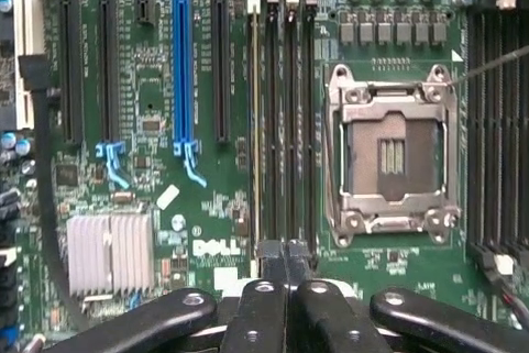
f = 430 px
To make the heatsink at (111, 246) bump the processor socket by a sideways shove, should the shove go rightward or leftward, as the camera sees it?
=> Rightward.
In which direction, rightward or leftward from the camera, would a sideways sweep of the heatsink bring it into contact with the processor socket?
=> Rightward.
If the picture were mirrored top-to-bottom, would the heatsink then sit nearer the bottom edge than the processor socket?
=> No.
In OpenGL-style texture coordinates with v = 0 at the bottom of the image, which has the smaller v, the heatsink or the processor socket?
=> The heatsink.
